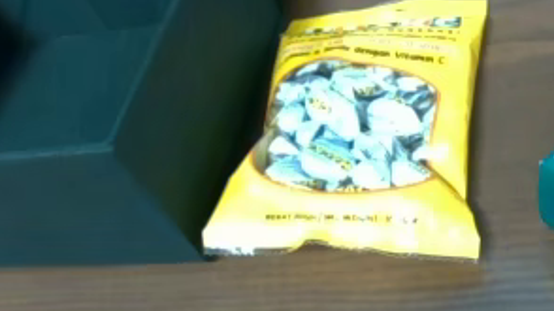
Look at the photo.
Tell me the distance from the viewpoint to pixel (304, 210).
24.6 centimetres
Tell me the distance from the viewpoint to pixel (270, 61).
35.2 centimetres
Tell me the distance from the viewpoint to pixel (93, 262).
29.3 centimetres
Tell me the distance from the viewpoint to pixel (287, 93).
28.8 centimetres
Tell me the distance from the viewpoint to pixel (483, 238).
23.4 centimetres
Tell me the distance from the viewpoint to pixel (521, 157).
25.2 centimetres
